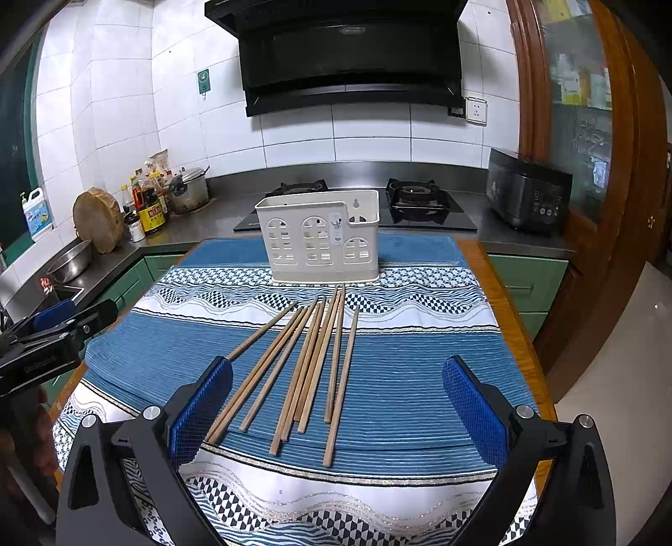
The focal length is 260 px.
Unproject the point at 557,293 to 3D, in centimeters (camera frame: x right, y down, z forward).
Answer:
(76.6, 2.5, 64.5)

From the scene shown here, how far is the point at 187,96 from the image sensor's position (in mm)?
892

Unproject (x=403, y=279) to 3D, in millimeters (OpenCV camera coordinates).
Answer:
(119, -12, 438)

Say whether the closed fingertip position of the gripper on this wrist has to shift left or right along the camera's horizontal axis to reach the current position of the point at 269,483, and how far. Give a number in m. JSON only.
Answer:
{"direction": "left", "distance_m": 0.064}

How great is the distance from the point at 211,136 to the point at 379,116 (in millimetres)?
808

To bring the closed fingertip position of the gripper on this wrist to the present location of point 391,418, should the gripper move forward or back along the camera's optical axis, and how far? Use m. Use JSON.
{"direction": "forward", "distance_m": 0.109}

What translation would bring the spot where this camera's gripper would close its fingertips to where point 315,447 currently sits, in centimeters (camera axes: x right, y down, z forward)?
(-2.1, 12.4, 9.1)

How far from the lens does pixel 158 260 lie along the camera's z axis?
2.710 ft

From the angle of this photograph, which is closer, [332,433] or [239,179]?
[332,433]

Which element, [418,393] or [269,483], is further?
[418,393]

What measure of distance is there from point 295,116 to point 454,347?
3.575ft

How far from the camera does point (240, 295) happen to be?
43.8cm

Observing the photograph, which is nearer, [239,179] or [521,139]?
[521,139]

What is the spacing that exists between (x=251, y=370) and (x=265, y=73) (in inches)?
42.72

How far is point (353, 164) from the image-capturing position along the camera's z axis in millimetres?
1021

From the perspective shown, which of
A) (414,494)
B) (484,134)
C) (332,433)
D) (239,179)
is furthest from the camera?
(239,179)

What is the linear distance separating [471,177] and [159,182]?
4.876 feet

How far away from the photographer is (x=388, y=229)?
681 mm

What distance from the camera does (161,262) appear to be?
2.728 feet

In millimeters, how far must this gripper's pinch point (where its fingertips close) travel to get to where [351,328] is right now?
221

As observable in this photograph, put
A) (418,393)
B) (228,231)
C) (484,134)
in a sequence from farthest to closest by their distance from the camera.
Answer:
1. (484,134)
2. (228,231)
3. (418,393)

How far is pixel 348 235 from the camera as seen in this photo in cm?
39.4

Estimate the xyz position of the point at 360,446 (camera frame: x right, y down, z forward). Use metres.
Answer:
(0.025, 0.157, 0.218)

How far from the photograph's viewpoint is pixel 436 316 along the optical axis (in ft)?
1.164

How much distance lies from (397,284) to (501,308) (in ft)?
0.613

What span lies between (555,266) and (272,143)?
122.2 cm

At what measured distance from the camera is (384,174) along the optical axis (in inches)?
40.35
